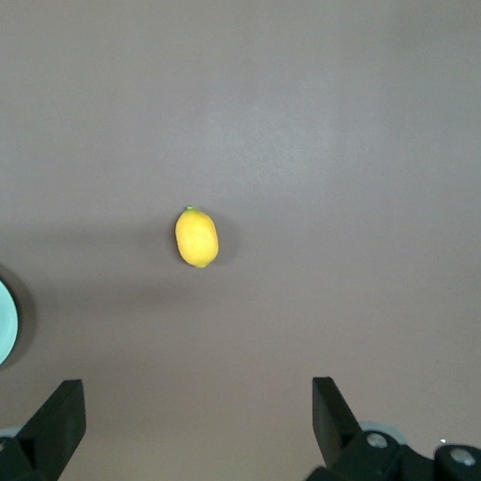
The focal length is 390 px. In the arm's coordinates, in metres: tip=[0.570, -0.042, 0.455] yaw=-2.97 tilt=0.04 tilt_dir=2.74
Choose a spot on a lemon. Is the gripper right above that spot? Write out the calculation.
Lemon: at (196, 235)
Where the gripper would land: (205, 246)
Offset right in the picture ≈ -0.012 m
Offset up in the picture ≈ 0.015 m
Picture right, in the arm's axes = (cos(yaw), sin(yaw)) = (cos(-2.97), sin(-2.97)) = (-0.985, -0.171)
Picture up, in the arm's axes = (-sin(yaw), cos(yaw)) = (0.171, -0.985)
Move = offset right × picture right + offset up × picture up = -0.012 × (-0.985, -0.171) + 0.015 × (0.171, -0.985) = (0.014, -0.013) m
Goal = tip + move = (0.570, -0.042) + (0.014, -0.013) = (0.584, -0.055) m
Distance to move = √(0.014² + (-0.013)²) = 0.019 m
Lined up (within 0.02 m)? 0.019 < 0.02, so yes
